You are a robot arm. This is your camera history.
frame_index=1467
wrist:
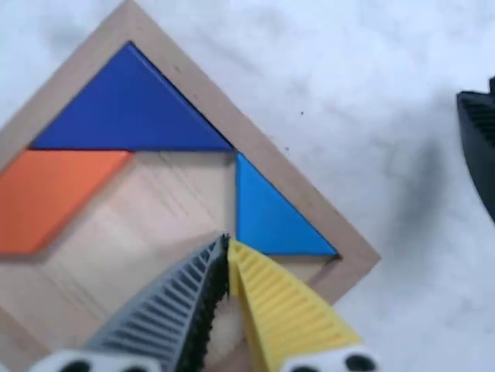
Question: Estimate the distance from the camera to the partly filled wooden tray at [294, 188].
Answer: Approximately 12.1 centimeters.

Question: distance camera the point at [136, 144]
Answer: Approximately 12.0 centimeters.

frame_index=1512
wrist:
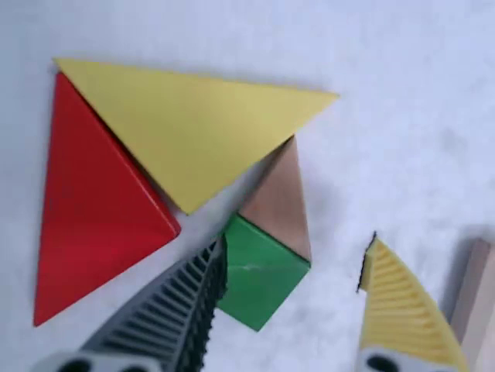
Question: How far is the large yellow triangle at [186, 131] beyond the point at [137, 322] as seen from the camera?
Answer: Approximately 3.7 centimeters.

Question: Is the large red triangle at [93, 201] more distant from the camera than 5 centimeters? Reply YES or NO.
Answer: YES.

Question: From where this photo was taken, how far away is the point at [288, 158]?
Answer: Approximately 12.4 centimeters.

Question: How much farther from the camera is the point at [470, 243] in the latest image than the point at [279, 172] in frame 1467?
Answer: 2.2 centimeters.

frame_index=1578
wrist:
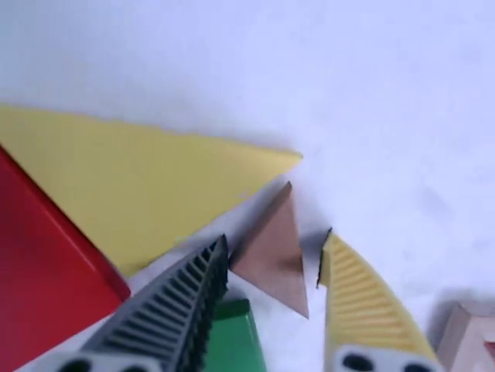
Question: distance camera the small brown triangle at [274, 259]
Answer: Approximately 11.2 centimeters.

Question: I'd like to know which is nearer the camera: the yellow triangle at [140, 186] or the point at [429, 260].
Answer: The yellow triangle at [140, 186].

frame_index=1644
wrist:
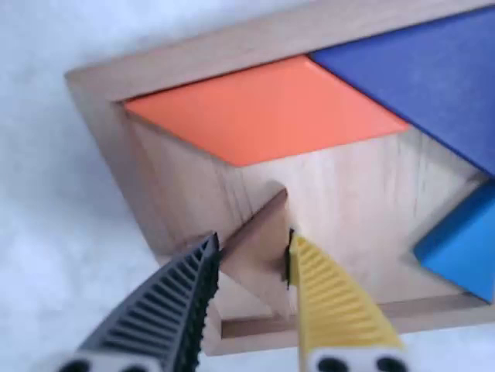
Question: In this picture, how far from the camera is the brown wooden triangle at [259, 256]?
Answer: Approximately 12.1 centimeters.

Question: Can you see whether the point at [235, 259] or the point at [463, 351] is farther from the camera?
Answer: The point at [463, 351].

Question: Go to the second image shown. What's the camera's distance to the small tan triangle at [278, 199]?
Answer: Approximately 12.5 centimeters.

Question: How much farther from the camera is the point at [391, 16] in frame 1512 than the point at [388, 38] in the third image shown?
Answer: 2.1 centimeters.

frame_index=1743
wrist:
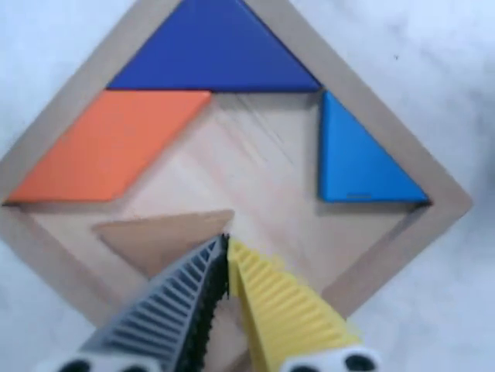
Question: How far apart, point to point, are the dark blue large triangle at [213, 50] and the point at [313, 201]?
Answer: Approximately 6.2 centimeters.

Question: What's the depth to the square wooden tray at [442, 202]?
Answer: Approximately 11.7 centimeters.

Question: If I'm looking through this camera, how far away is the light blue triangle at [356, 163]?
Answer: Approximately 11.6 centimeters.

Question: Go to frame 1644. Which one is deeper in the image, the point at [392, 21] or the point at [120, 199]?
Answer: The point at [120, 199].

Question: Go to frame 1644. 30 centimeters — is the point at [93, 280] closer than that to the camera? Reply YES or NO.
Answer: YES.

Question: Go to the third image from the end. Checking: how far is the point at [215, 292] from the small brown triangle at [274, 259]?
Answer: Approximately 2.1 centimeters.

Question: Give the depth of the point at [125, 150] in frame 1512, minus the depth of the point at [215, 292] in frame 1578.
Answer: 2.1 centimeters.

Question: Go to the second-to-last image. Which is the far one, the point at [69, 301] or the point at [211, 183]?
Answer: The point at [69, 301].

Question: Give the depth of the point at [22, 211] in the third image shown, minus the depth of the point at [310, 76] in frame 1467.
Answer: -2.4 centimeters.

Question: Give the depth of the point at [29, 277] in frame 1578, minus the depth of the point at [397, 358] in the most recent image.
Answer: -2.3 centimeters.

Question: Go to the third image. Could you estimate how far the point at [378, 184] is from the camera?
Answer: Approximately 11.5 centimeters.

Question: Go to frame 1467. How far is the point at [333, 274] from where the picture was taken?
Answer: Approximately 12.4 centimeters.

